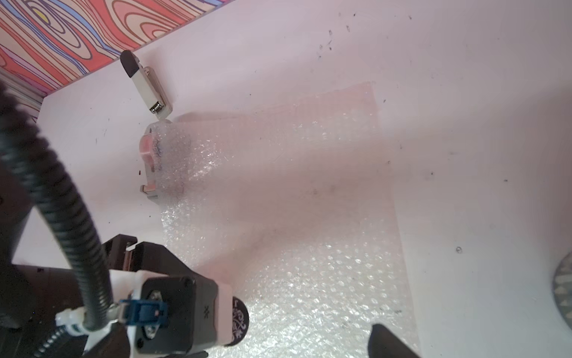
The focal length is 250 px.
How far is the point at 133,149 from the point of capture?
0.451 meters

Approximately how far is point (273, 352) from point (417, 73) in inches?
13.56

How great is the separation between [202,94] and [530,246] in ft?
1.488

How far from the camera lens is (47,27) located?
540 millimetres

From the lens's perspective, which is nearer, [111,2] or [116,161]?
[116,161]

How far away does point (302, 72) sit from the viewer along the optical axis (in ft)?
1.269

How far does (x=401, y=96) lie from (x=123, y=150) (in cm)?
47.6

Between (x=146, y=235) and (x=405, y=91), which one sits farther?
(x=146, y=235)

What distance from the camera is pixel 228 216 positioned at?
340 millimetres

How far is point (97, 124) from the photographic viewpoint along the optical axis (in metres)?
0.519

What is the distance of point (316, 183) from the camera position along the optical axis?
0.319 meters

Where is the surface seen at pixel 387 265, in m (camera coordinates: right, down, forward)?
(0.100, 0.083, 0.266)

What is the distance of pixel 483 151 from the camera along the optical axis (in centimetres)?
27.9

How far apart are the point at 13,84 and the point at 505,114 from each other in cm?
108.6

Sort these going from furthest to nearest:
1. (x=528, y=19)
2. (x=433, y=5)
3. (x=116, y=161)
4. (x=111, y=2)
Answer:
(x=111, y=2) → (x=116, y=161) → (x=433, y=5) → (x=528, y=19)

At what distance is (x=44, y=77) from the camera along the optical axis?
0.651 m

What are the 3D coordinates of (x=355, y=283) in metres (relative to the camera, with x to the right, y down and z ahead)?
(0.070, 0.102, 0.267)

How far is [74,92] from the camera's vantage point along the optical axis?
60.4 centimetres

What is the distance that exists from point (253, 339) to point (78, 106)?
66.0 centimetres

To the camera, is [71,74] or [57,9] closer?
[57,9]

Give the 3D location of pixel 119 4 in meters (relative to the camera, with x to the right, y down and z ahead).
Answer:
(-0.355, -0.344, 0.512)

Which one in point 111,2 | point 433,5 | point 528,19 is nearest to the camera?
point 528,19
